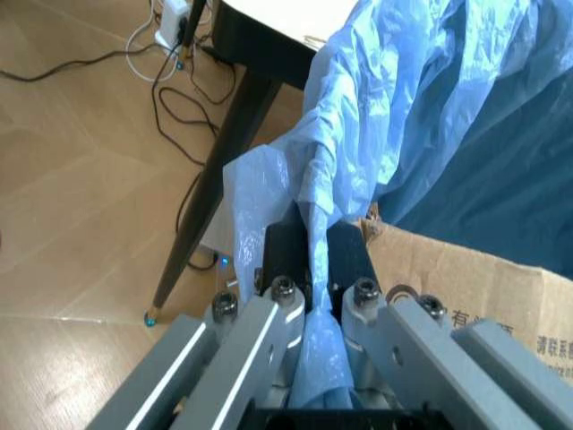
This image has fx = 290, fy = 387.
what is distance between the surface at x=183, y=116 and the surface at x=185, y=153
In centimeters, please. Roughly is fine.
My estimate is 13 centimeters.

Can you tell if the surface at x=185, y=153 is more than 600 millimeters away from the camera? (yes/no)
yes

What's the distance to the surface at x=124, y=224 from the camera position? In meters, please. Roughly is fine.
0.85 meters or so.

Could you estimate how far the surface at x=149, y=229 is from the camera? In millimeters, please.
Its depth is about 881 millimeters.

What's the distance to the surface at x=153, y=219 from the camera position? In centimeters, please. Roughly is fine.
About 90 centimeters from the camera.

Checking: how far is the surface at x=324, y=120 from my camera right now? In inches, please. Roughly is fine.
5 inches from the camera.

